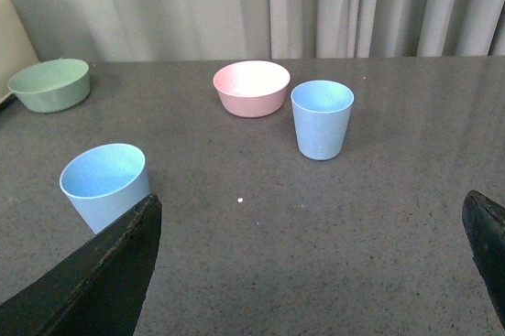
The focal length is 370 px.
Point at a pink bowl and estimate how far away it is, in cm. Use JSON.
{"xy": [250, 88], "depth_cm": 62.9}
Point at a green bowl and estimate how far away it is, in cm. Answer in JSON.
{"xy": [38, 83], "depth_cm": 63.2}
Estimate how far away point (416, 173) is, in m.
0.451
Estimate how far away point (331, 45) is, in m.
0.724
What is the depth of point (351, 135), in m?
0.522
